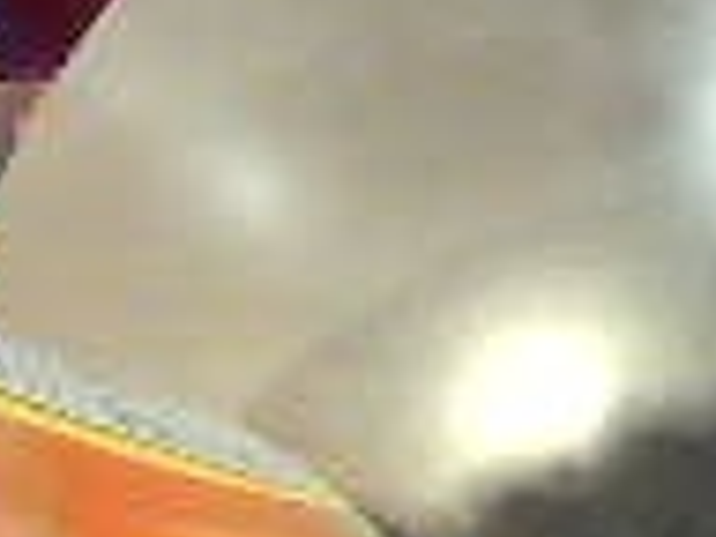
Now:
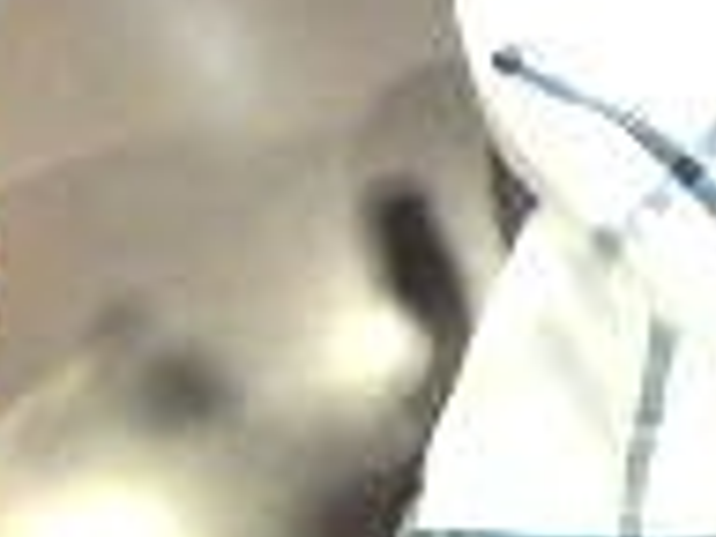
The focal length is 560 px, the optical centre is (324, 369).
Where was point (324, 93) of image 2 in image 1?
[651, 285]
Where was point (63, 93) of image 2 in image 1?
[262, 336]
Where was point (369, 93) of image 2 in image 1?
[709, 274]
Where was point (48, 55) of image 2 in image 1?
[215, 288]
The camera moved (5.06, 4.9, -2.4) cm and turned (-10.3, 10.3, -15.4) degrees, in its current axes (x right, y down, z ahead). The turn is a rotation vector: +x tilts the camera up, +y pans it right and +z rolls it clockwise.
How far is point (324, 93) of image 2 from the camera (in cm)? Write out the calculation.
Match in image 1: (651, 285)
Lens distortion: too large to triangulate
Depth by eye: about 13.2 cm
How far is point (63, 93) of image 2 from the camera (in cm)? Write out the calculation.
Match in image 1: (262, 336)
Lens distortion: too large to triangulate
Depth by eye: about 16.4 cm
